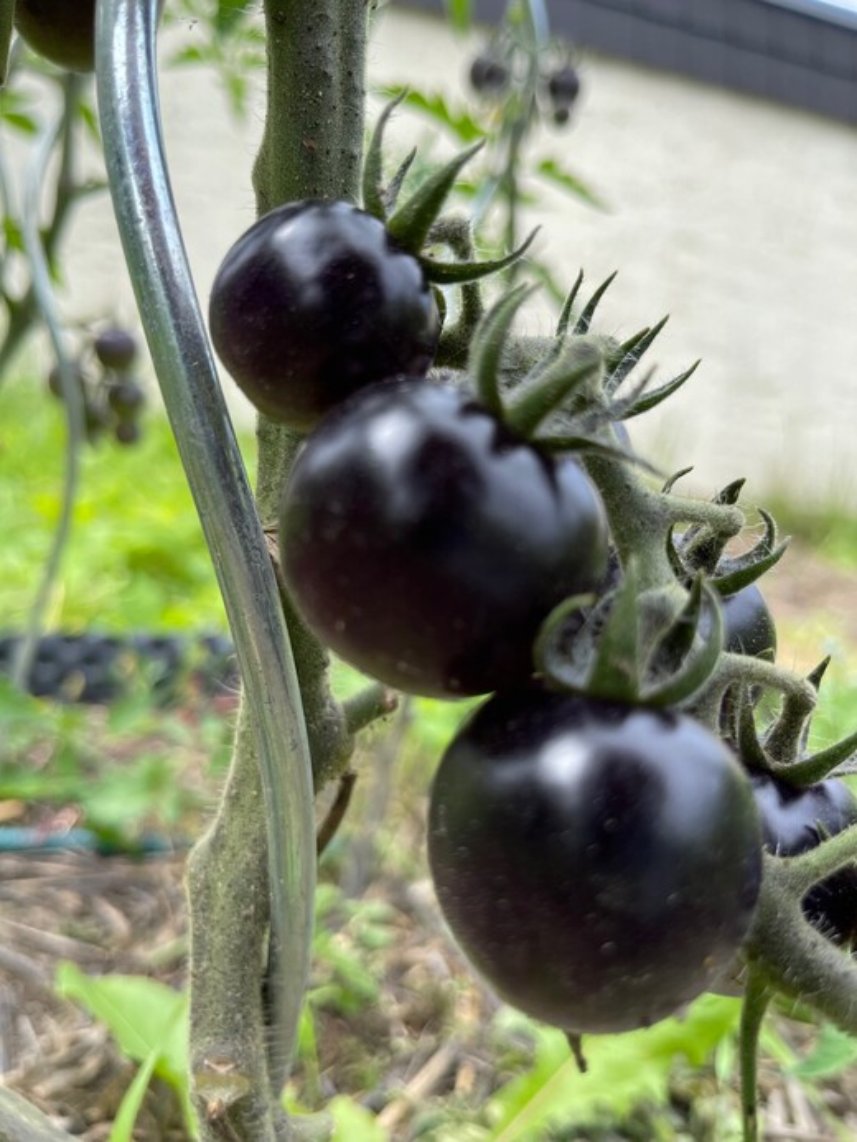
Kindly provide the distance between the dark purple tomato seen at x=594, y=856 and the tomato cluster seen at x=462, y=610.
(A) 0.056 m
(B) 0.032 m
B
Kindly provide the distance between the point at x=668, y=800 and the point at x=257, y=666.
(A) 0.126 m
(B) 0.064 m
B
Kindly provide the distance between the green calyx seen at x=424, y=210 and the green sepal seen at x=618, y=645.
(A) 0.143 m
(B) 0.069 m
B
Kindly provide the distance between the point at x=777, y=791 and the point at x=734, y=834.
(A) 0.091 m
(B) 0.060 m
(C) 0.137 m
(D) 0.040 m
D
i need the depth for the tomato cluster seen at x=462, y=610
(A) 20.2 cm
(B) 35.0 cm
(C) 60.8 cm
A
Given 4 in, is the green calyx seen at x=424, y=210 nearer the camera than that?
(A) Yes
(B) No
B
